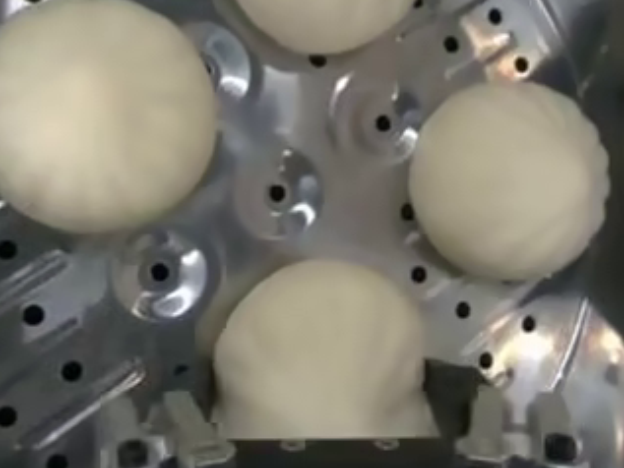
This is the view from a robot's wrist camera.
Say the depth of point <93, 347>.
21.7 cm.
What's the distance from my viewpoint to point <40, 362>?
21.2 cm.
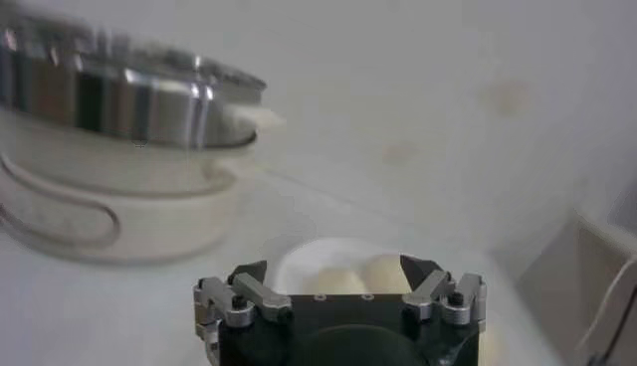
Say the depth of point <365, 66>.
66.4 cm.
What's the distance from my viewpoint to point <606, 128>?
58.8 cm.
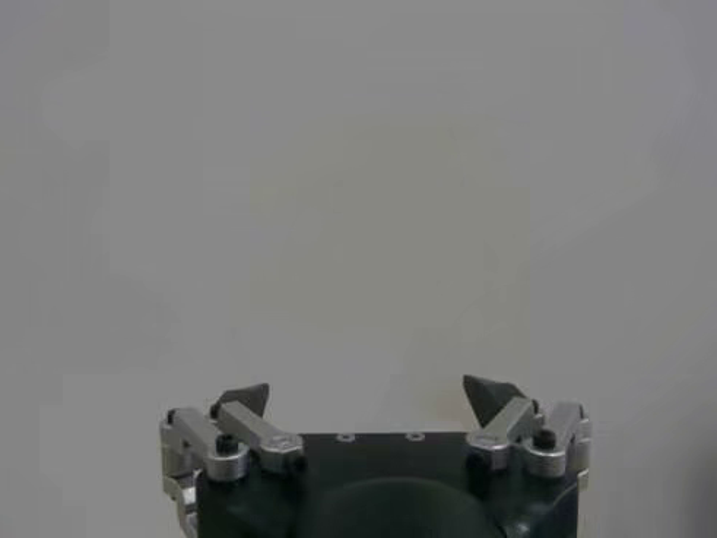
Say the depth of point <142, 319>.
61.8 cm.
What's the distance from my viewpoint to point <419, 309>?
62.5 cm.
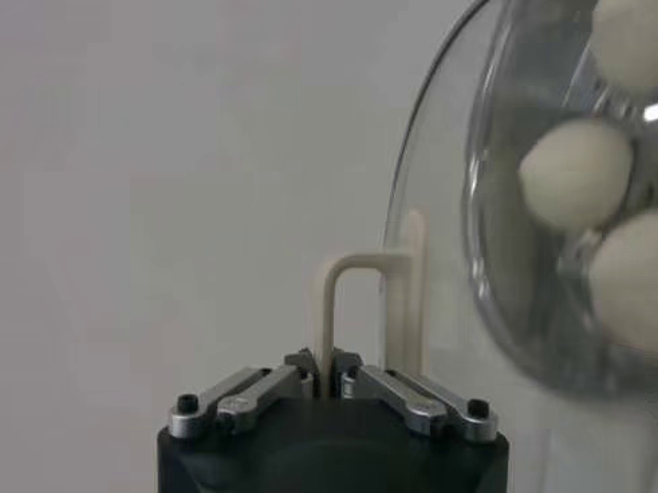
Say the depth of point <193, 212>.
52.9 cm.
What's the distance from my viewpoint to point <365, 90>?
55.2 cm.
